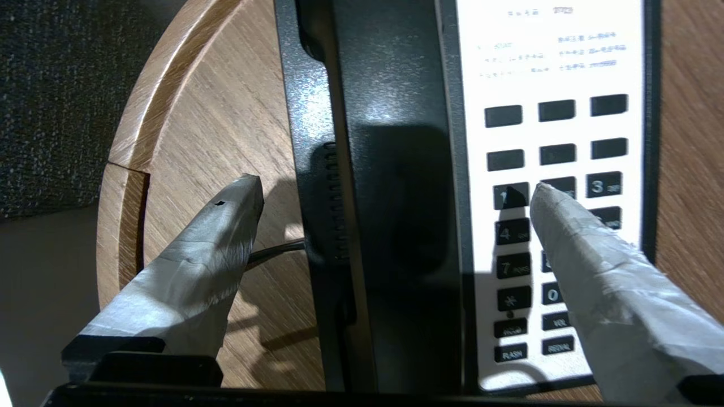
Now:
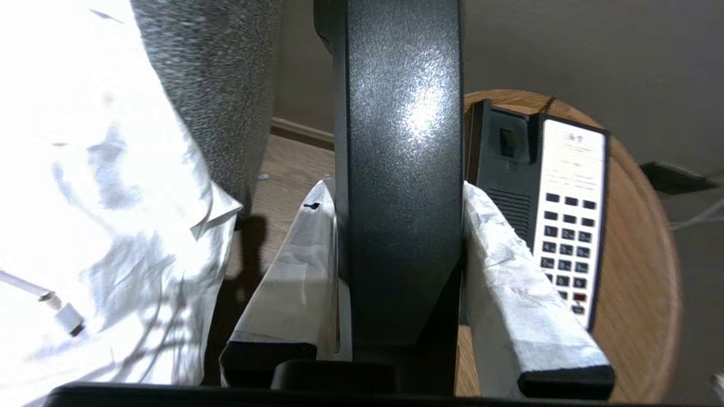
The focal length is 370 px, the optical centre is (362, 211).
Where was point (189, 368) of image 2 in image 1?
out of view
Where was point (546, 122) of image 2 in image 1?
out of view
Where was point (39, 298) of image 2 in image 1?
out of view
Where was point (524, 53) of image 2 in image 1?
out of view
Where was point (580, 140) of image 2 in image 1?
out of view
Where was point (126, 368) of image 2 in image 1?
out of view
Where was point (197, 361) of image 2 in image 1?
out of view
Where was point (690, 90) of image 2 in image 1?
out of view
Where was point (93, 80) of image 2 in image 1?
out of view
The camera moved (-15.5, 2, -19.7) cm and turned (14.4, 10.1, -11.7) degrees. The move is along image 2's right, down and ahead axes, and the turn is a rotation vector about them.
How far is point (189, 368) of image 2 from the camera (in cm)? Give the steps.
Same point in image 1: out of view, so can't triangulate
Depth by eye ≈ 34.3 cm
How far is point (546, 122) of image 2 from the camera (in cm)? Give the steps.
Same point in image 1: out of view, so can't triangulate
Depth by eye ≈ 36.8 cm
